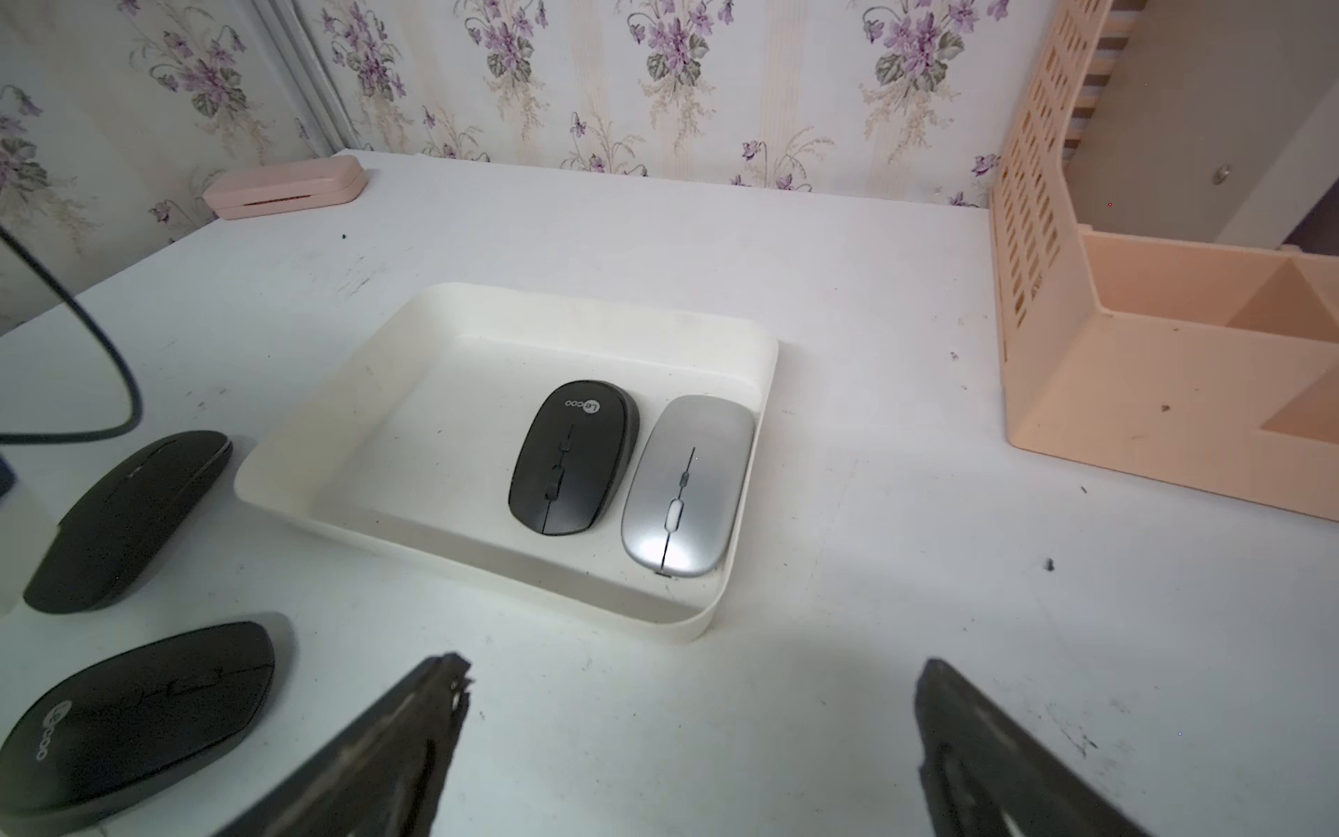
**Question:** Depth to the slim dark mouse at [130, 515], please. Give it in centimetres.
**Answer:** About 26.6cm from the camera.

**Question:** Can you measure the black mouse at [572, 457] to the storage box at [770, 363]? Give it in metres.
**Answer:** About 0.132m apart.

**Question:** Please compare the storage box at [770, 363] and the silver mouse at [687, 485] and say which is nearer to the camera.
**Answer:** The silver mouse is nearer the lens.

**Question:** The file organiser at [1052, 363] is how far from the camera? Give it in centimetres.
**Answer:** That's 23.2cm.

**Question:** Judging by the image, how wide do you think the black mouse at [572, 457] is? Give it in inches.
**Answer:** Approximately 2.3in.

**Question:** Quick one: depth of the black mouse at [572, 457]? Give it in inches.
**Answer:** About 10.2in from the camera.

